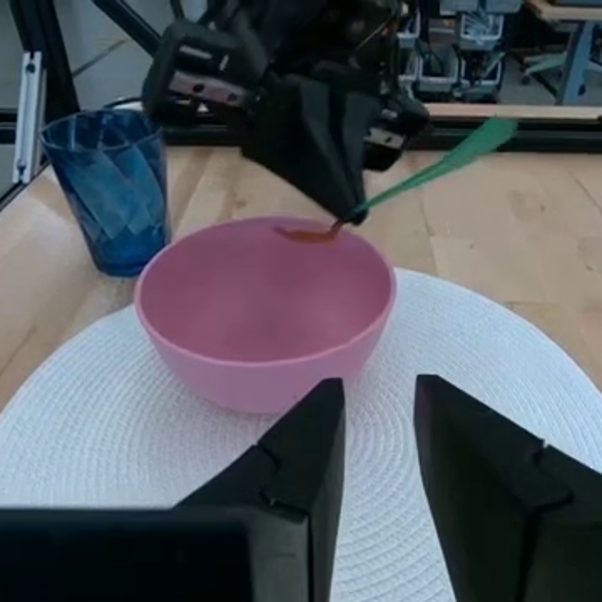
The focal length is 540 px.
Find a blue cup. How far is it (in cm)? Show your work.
Pixel: (109, 184)
Edge pixels: (71, 208), (166, 166)
Size in the image = √((166 − 71)² + (208 − 166)²) = 104 px
Actual size ≈ 7.7 cm
Depth = focal length × actual size ÷ size in the image = 540 × 7.7 ÷ 104 = 40.0 cm
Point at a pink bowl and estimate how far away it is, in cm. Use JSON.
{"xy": [265, 310], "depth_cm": 38.9}
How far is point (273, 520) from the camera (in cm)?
3.9
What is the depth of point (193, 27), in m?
0.263
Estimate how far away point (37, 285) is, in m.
0.436
